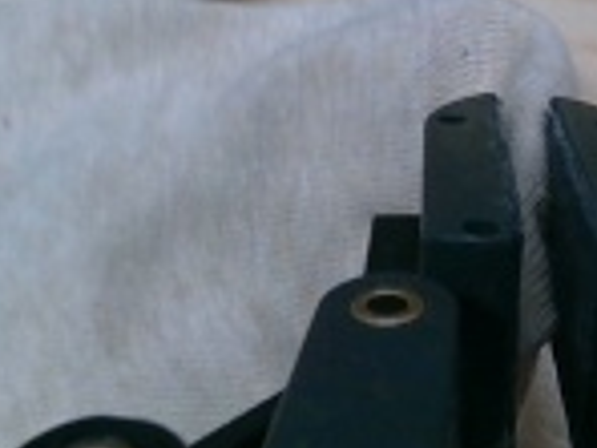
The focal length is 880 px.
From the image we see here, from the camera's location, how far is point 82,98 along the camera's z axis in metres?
0.120

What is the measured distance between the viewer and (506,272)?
7.6 cm

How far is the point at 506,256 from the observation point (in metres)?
0.075

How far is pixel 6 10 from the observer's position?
0.141 meters

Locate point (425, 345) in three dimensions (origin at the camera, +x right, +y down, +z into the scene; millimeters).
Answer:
(10, 9, 68)

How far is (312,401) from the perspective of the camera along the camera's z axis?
64mm

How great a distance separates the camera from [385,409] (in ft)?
0.204

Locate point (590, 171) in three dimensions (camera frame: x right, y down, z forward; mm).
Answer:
(29, -5, 84)

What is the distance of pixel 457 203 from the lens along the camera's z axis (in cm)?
8.1

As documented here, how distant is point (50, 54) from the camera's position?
122mm

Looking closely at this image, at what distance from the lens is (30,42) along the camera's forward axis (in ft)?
0.406
